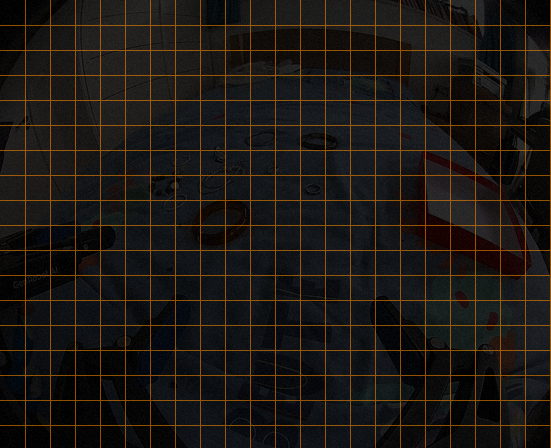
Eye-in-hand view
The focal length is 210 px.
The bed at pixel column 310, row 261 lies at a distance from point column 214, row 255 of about 10.2 centimeters.
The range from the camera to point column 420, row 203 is 24.6 centimeters.
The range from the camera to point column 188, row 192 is 30.8 centimeters.
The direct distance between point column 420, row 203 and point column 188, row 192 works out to 34.5 centimeters.
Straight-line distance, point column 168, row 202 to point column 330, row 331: 28.5 centimeters.
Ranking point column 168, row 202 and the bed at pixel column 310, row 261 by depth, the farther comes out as point column 168, row 202.
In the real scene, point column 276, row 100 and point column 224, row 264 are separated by 72.8 centimeters, point to point.
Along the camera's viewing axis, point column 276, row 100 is 69.5 centimeters out.
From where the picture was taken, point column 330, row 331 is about 16.5 centimeters away.
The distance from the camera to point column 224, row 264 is 21.1 centimeters.
